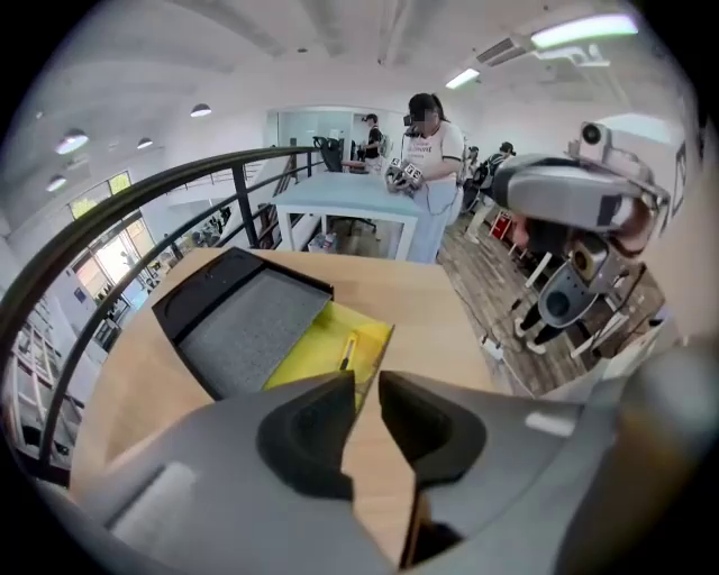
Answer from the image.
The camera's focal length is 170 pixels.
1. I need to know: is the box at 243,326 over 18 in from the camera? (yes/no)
no
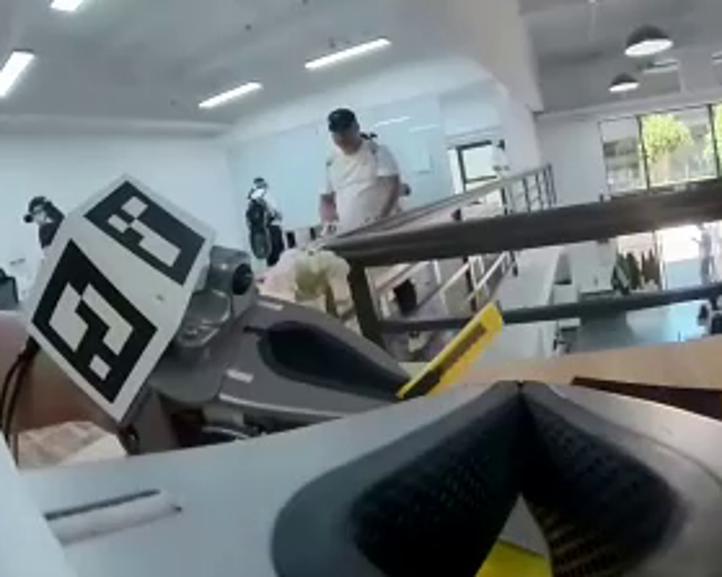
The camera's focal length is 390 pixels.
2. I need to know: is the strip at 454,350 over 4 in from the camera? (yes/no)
yes
